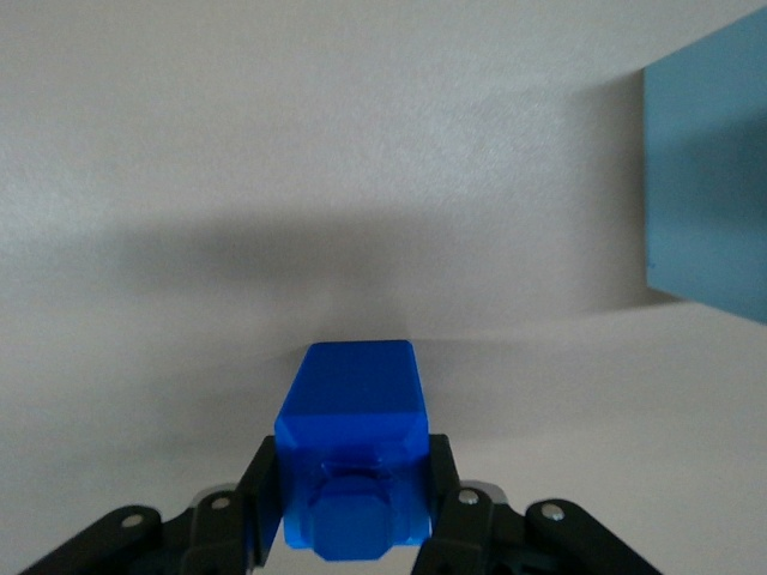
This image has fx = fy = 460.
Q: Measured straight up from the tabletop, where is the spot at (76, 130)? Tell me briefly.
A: It's 0.0 centimetres up.
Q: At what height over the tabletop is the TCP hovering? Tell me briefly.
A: The drop is 5.4 centimetres.
